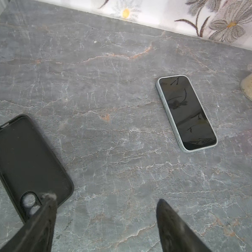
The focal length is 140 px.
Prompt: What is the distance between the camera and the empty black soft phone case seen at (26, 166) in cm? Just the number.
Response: 21.2

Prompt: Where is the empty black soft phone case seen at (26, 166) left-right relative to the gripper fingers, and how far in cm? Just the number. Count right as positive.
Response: -11.8

